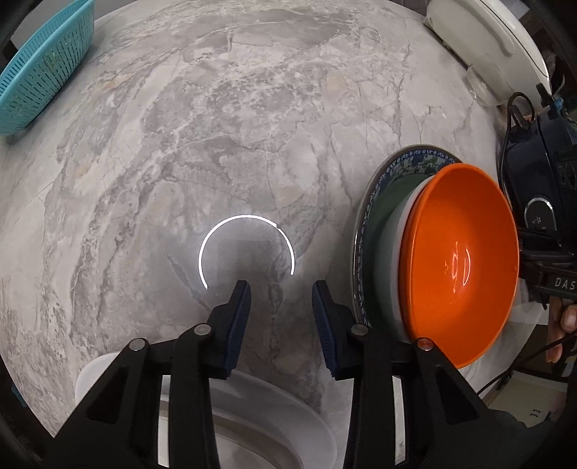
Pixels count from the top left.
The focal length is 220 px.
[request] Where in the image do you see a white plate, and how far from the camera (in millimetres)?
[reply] (273,414), 102 mm
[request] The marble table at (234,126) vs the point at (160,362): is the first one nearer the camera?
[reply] no
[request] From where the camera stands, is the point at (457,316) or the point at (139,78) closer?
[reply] point at (457,316)
